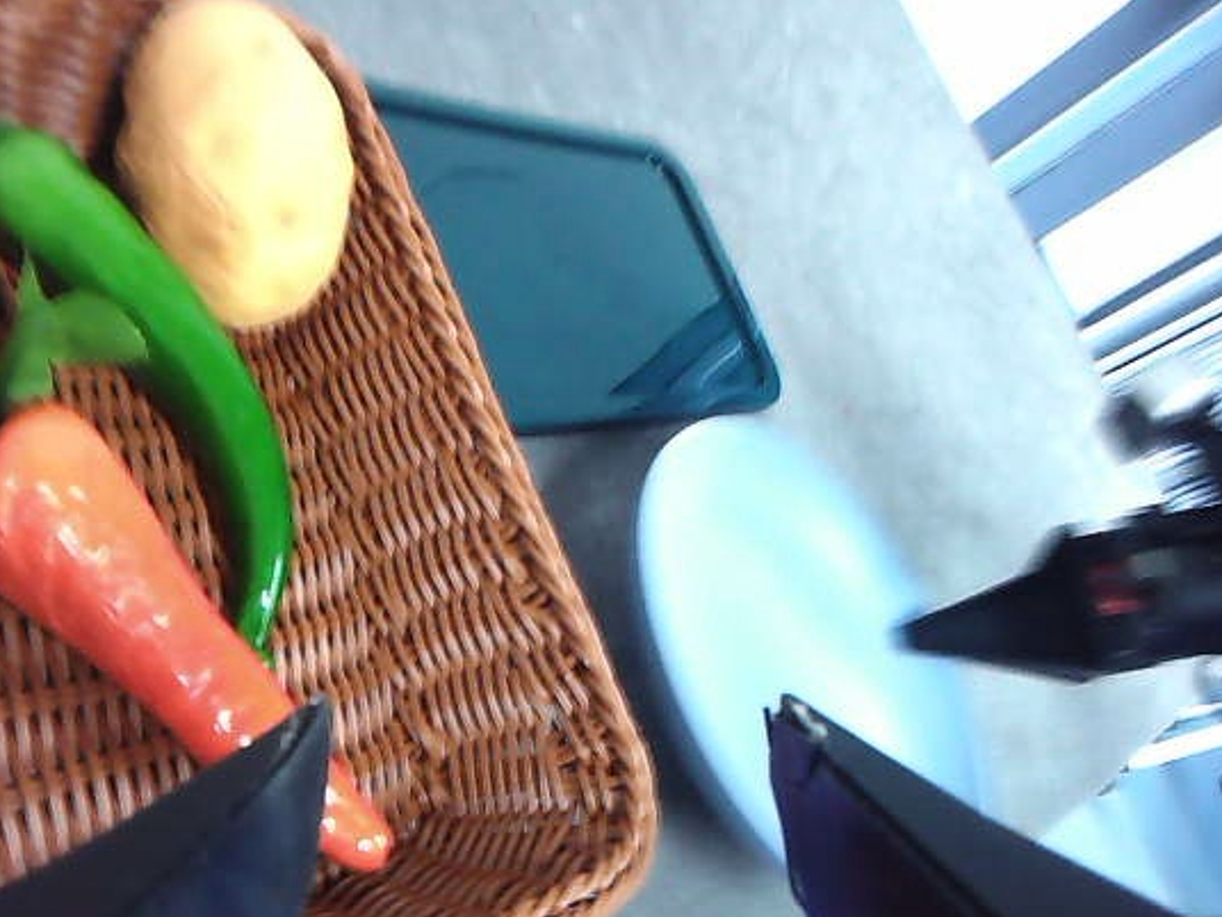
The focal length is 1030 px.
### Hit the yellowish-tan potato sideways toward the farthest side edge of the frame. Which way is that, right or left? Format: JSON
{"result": "right"}

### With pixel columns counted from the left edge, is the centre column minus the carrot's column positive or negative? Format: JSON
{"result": "positive"}

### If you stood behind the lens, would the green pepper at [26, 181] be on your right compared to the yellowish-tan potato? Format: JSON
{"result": "no"}

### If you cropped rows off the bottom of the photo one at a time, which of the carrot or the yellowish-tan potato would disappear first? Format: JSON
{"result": "the carrot"}

